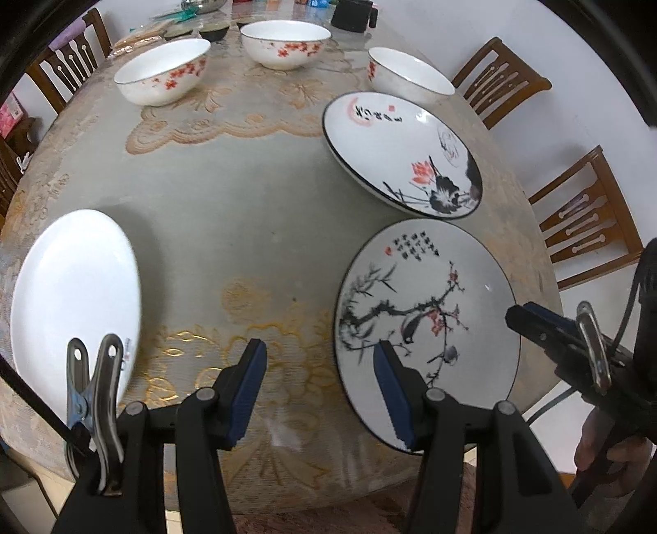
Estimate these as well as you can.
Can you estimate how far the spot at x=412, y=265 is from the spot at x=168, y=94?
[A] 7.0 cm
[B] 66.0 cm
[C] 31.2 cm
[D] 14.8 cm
C
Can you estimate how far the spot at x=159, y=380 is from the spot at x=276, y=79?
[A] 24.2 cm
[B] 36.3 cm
B
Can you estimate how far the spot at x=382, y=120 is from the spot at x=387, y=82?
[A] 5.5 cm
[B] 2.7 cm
A
